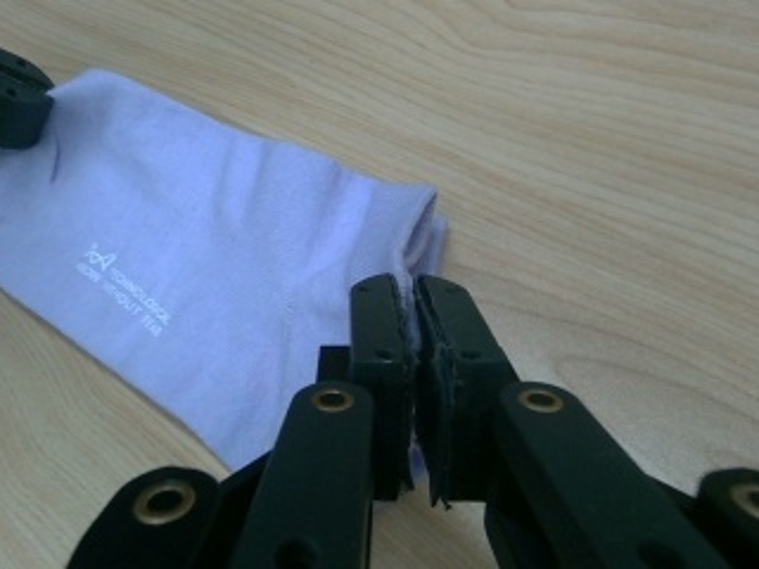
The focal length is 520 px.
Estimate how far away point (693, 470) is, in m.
0.117
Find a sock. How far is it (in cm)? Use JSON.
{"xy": [183, 238], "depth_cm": 15.4}
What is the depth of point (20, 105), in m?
0.162
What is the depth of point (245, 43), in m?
0.217
